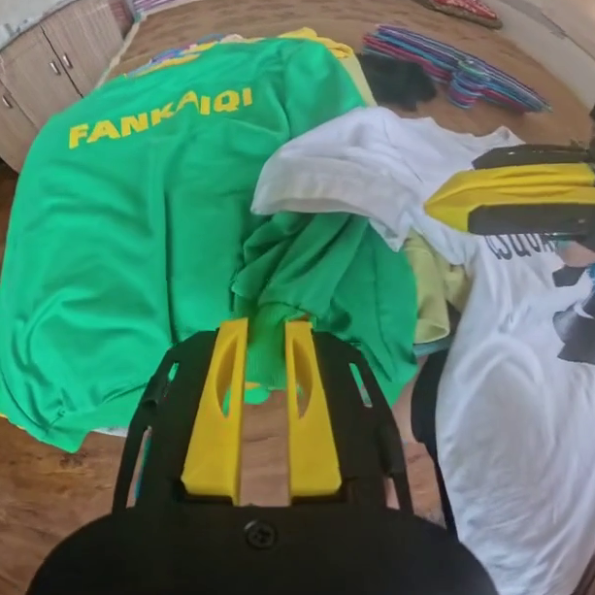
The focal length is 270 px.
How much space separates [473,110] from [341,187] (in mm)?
758

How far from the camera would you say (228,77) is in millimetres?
496

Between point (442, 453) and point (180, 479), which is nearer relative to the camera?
point (180, 479)

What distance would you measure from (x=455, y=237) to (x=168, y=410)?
0.419m

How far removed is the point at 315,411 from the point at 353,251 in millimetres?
232

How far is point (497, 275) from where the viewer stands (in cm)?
38.3

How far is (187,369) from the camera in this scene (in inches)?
3.41

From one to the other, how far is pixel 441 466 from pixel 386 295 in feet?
0.961

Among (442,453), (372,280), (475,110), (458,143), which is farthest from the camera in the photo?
(475,110)

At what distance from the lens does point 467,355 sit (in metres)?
0.336

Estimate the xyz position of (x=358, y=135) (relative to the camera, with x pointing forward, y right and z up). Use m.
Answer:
(0.350, 0.090, 0.230)

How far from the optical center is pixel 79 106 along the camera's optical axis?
44.3 cm

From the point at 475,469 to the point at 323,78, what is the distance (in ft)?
2.337

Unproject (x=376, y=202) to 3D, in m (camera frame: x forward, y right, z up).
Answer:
(0.287, 0.087, 0.104)

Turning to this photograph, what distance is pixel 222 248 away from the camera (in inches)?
12.08

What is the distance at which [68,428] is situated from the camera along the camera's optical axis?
1.118 feet

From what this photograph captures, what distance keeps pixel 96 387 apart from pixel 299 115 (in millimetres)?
528

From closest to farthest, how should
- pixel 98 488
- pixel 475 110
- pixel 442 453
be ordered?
1. pixel 442 453
2. pixel 475 110
3. pixel 98 488

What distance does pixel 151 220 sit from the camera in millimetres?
308

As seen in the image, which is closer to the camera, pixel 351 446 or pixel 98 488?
pixel 351 446

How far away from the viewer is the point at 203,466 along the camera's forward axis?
0.059m

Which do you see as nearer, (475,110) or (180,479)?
(180,479)

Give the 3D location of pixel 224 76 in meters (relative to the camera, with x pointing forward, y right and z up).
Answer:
(0.495, -0.151, 0.506)
